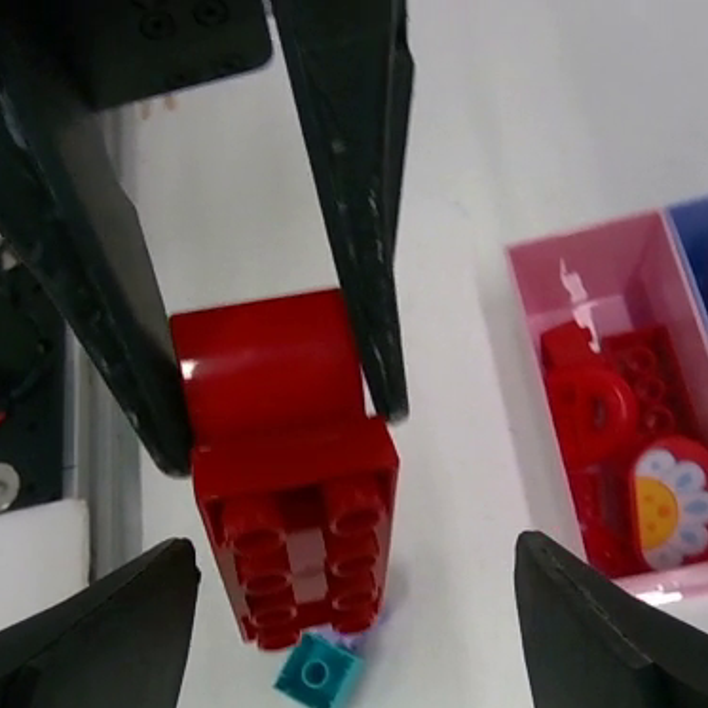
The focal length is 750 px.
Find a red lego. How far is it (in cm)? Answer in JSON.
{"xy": [295, 469], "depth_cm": 11.7}
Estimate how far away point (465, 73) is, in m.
0.479
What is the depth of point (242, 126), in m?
0.506
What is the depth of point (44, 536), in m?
0.432
